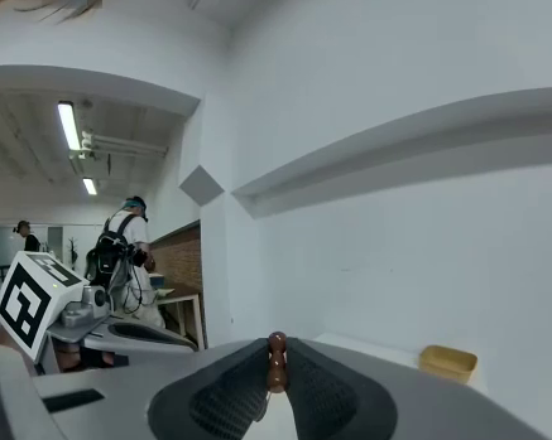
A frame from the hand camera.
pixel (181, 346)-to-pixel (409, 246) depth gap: 41 cm.
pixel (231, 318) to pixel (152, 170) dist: 461 cm.
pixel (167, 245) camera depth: 309 cm.
